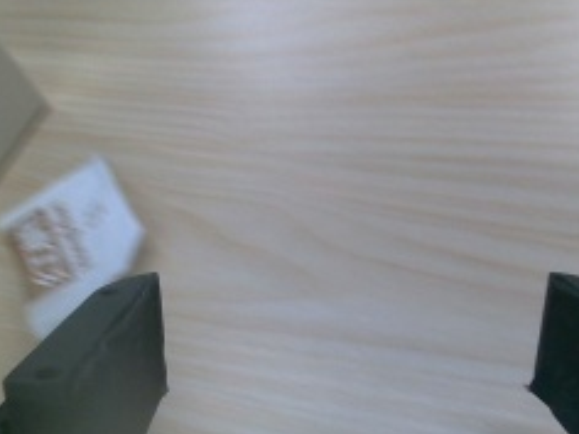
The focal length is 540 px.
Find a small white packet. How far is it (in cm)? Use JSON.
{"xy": [72, 239], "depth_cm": 20.0}
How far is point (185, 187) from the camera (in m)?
0.207
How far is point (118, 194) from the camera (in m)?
0.210
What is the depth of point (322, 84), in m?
0.219
